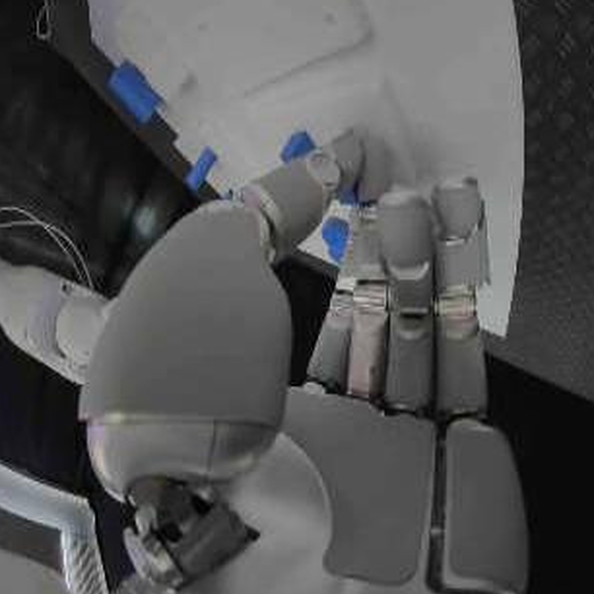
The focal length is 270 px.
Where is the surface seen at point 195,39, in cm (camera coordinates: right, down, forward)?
(-6.3, -12.2, 11.8)

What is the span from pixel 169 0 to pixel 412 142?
0.152 metres

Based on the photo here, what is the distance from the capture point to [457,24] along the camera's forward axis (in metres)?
0.054

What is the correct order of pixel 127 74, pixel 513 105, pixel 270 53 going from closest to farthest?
pixel 513 105
pixel 270 53
pixel 127 74

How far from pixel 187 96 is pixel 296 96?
0.134m

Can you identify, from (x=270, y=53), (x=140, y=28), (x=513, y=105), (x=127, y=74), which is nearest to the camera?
(x=513, y=105)

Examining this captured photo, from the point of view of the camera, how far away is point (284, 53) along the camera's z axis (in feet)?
0.313

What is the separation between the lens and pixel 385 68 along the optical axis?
0.083 meters

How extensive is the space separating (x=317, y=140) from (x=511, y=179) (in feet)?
0.335

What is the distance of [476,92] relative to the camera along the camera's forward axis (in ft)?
0.223

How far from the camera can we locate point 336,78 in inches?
3.95

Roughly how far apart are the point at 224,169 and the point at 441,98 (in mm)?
242

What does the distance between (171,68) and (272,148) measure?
3.71 inches

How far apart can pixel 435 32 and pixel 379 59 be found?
2.6cm

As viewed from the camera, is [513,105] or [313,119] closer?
[513,105]

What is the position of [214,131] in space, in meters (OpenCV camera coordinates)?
(-0.079, -0.123, 0.218)

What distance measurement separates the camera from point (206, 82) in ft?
0.517

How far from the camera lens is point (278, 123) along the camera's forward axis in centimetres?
15.2

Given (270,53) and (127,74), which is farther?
(127,74)

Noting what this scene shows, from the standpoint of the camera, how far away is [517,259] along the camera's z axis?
0.123 m

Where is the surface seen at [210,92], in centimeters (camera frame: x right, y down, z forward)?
(-6.7, -12.2, 16.6)

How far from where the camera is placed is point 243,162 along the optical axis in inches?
9.25

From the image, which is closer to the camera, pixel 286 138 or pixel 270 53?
pixel 270 53
